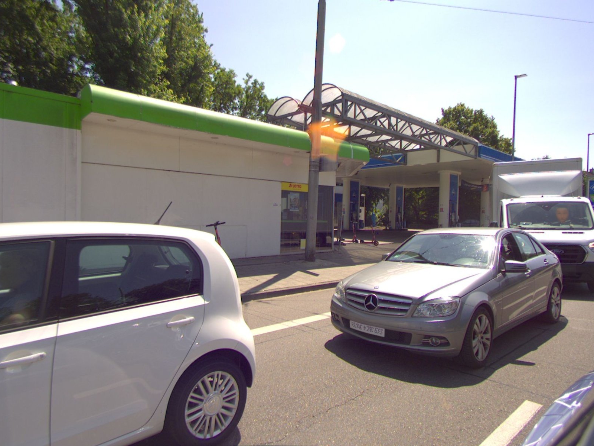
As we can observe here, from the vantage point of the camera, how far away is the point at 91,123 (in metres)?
8.19

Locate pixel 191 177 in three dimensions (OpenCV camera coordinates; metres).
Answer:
(-2.93, -1.20, 10.02)

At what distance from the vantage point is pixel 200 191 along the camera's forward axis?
10229 mm

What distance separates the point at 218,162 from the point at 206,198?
1083 millimetres

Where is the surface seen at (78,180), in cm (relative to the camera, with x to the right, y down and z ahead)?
(-488, -91, 787)

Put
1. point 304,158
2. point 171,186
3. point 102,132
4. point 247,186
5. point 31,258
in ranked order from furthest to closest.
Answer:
point 304,158, point 247,186, point 171,186, point 102,132, point 31,258

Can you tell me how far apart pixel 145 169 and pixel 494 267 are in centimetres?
791

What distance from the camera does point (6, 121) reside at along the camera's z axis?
6913 millimetres

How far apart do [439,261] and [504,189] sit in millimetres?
7790

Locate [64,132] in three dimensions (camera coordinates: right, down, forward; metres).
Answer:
(-5.04, -1.88, 7.62)

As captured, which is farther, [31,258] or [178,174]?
[178,174]

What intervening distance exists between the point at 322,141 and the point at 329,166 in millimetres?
935

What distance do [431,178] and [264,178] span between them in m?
26.4

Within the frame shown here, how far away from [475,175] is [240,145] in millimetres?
26577

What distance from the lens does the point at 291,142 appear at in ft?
35.8

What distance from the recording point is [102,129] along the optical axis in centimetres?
836

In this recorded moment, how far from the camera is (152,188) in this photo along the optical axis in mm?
9259

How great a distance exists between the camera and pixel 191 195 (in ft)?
32.9

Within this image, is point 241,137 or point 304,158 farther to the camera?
point 304,158

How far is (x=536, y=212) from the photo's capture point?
1038cm

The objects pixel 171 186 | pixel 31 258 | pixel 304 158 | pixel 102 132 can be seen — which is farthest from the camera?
pixel 304 158

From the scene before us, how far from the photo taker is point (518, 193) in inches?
424

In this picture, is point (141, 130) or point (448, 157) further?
point (448, 157)
